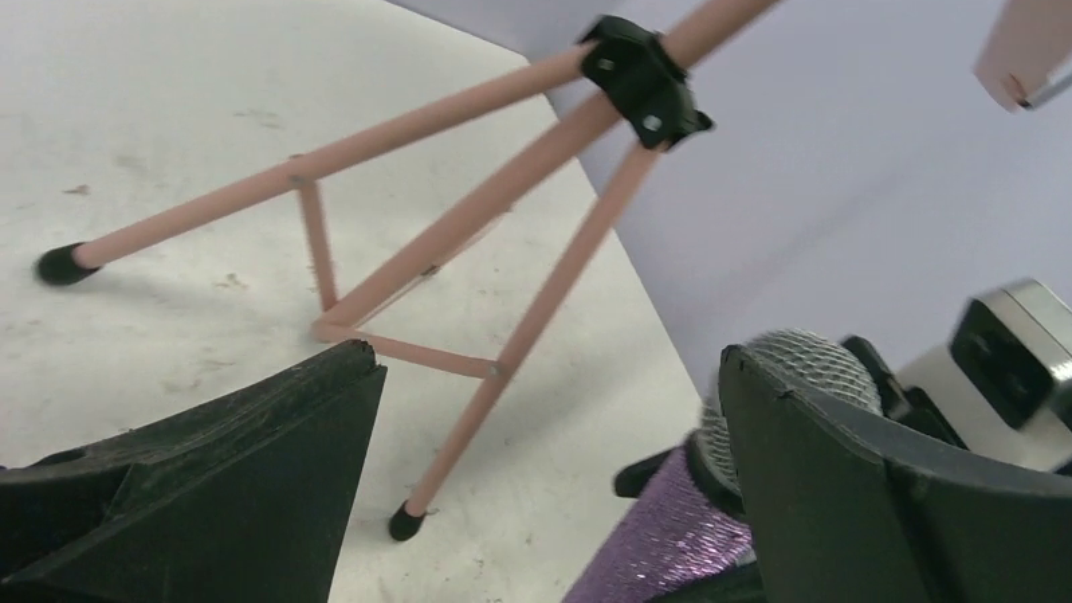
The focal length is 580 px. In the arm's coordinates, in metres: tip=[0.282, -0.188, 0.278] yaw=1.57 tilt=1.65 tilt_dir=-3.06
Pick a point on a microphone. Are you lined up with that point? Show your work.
Microphone: at (676, 543)
Where the gripper would land if lowered straight down: (149, 588)
Error right in the picture ≈ 0.096 m
Error up in the picture ≈ -0.012 m, ignoring height (the point only appears above the landing spot because of the viewpoint)
Picture right, in the arm's axes = (cos(yaw), sin(yaw)) = (cos(1.57), sin(1.57)) = (0.001, 1.000)
Picture up, in the arm's axes = (-sin(yaw), cos(yaw)) = (-1.000, 0.001)
Move = error right × picture right + error up × picture up = 0.096 × (0.001, 1.000) + (-0.012) × (-1.000, 0.001) = (0.012, 0.096) m
New position = tip + move = (0.282, -0.188) + (0.012, 0.096) = (0.294, -0.092) m
Length of the move = √(0.012² + 0.096²) = 0.097 m
Lined up (within 0.02 m)? 0.097 ≥ 0.02, so no
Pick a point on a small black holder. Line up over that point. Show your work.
Small black holder: at (629, 66)
Where the gripper would land if lowered straight down: (149, 588)
Error right in the picture ≈ 0.010 m
Error up in the picture ≈ 0.142 m
Picture right, in the arm's axes = (cos(yaw), sin(yaw)) = (cos(1.57), sin(1.57)) = (0.001, 1.000)
Picture up, in the arm's axes = (-sin(yaw), cos(yaw)) = (-1.000, 0.001)
Move = error right × picture right + error up × picture up = 0.010 × (0.001, 1.000) + 0.142 × (-1.000, 0.001) = (-0.142, 0.010) m
New position = tip + move = (0.282, -0.188) + (-0.142, 0.010) = (0.140, -0.178) m
Length of the move = √((-0.142)² + 0.010²) = 0.142 m
Lined up before the move (within 0.02 m)? 0.142 ≥ 0.02, so no
